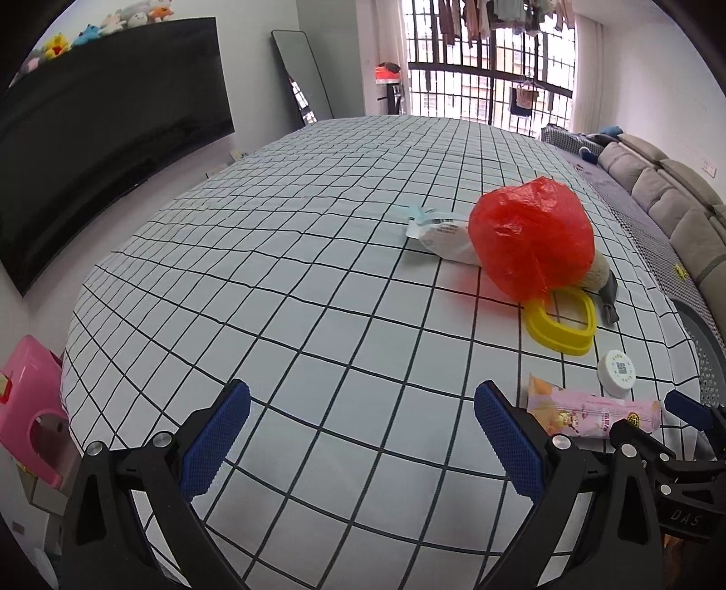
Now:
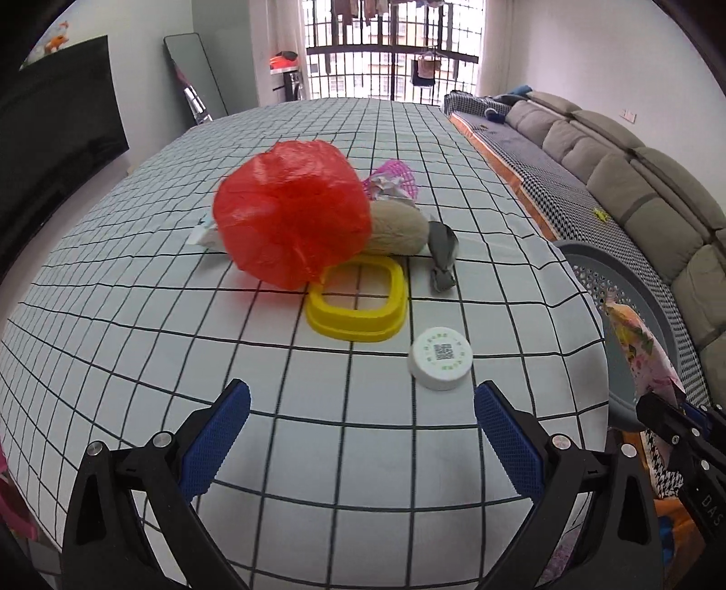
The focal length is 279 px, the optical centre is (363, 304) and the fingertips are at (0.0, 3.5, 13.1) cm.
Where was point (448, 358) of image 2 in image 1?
[624, 373]
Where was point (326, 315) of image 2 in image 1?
[553, 329]
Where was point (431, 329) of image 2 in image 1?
[612, 351]
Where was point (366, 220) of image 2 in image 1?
[591, 260]
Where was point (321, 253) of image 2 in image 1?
[550, 277]
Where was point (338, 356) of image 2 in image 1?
[555, 363]
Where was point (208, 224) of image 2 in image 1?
[422, 222]
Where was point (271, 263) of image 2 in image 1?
[514, 276]
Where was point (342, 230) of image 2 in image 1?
[571, 262]
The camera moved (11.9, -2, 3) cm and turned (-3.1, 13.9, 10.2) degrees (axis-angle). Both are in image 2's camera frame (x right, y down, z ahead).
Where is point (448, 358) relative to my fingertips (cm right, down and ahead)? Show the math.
Same point in image 1: (624, 373)
Lens distortion: too large to triangulate
Depth ≈ 15.6 cm
Right of the camera ≈ 5.0 cm
Down from the camera ≈ 3.2 cm
Offset = (right, down, depth) - fingertips = (5.0, 3.2, 15.6) - (0.0, 3.5, 13.1) = (5.0, -0.3, 2.5) cm
Is that point where the fingertips would close? no
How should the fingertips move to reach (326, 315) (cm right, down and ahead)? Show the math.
Same point in image 1: (553, 329)
Lens distortion: too large to triangulate
Depth ≈ 17.3 cm
Right of the camera = (x - centre x) * depth / focal length = (326 - 363) * 17.3 / 279 = -2.3 cm
Down from the camera = (y - centre y) * depth / focal length = (315 - 304) * 17.3 / 279 = 0.7 cm
Offset = (right, down, depth) - fingertips = (-2.3, 0.7, 17.3) - (0.0, 3.5, 13.1) = (-2.3, -2.8, 4.2) cm
Is that point where the fingertips would close? no
